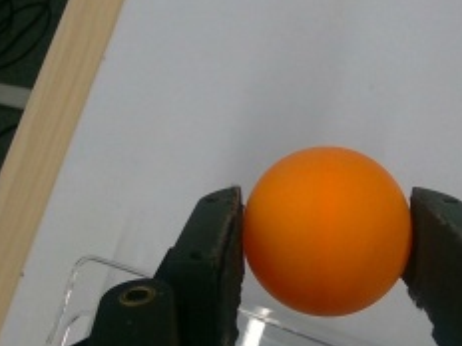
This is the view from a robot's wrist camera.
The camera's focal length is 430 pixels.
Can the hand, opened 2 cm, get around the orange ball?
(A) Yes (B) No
(B)
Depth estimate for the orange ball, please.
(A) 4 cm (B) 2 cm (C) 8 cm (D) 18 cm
(C)
